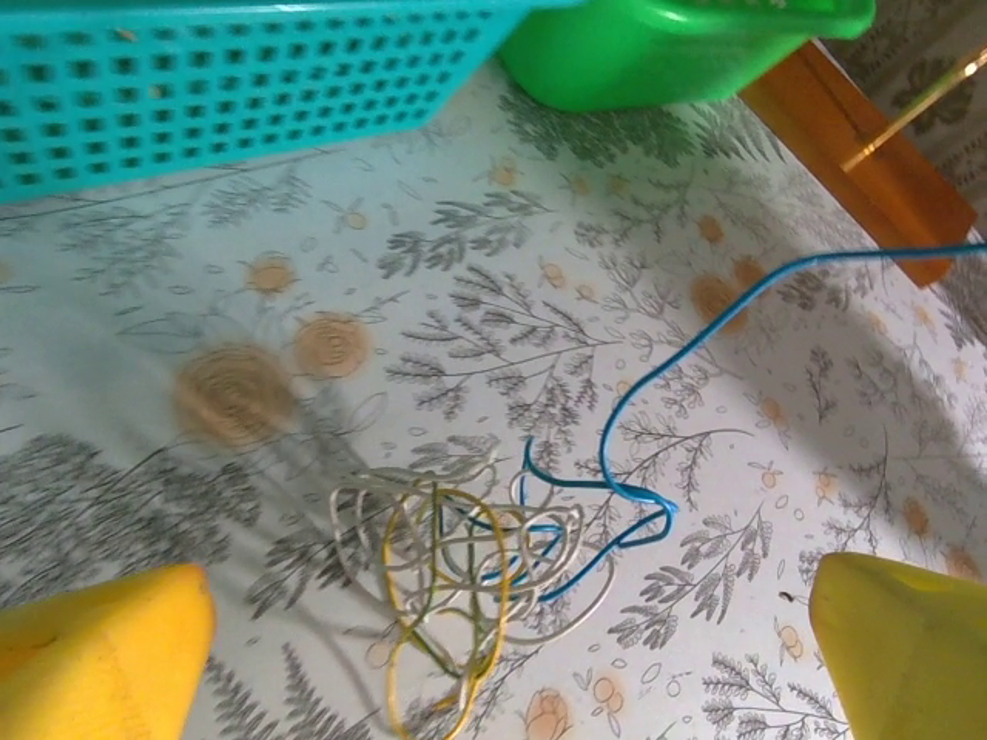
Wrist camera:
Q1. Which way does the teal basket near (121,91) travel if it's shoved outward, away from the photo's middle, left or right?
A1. left

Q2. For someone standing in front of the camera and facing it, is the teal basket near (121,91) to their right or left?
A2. right

